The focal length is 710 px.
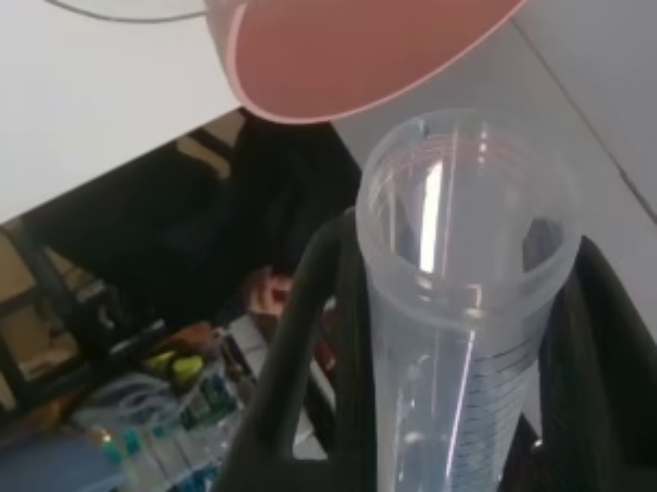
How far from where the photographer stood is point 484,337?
0.102 m

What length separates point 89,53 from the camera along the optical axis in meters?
0.295

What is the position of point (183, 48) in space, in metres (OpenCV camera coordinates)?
(-0.064, -0.088, 0.326)

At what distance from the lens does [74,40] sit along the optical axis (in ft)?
0.932

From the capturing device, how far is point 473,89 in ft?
1.671

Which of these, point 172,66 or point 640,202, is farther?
point 640,202

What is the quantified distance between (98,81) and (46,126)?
0.032 metres

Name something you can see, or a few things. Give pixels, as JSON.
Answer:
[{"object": "emptied test tube", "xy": [449, 317]}]

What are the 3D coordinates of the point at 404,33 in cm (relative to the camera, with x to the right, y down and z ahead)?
(3.2, -8.9, 29.6)

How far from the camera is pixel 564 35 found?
40.1 cm

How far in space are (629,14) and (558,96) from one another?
0.292ft

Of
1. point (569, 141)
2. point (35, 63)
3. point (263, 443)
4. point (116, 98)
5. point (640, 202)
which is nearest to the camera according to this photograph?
point (263, 443)

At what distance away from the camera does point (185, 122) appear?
1.253 feet

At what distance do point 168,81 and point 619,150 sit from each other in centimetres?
25.4

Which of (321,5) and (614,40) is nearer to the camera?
(321,5)

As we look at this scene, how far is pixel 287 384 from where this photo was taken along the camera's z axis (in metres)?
0.091

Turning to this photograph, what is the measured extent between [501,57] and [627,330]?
15.96 inches

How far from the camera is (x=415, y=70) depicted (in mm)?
297
